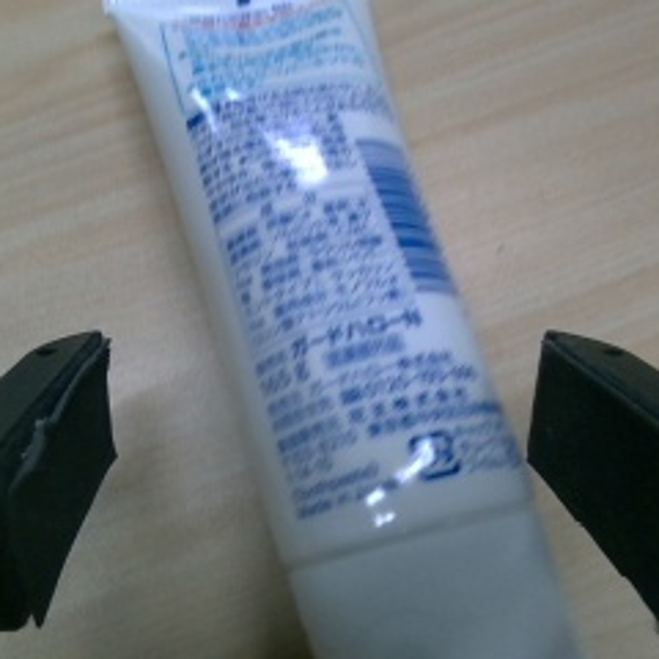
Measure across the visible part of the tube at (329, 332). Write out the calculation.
True span ≈ 3.8 cm
Endpoints: (230, 364), (458, 292)
Apparent span = √((458 - 230)² + (364 - 292)²) = 239 px
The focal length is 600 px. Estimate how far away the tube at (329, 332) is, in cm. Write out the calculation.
Depth = focal length × true span / apparent span = 600 × 3.8 / 239 = 9.5 cm
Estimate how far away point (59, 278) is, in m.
0.13
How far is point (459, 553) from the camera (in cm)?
7.6
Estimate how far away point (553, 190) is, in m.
0.14
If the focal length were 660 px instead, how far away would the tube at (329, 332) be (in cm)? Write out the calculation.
Depth = focal length × true span / apparent span = 660 × 3.8 / 239 = 10.5 cm
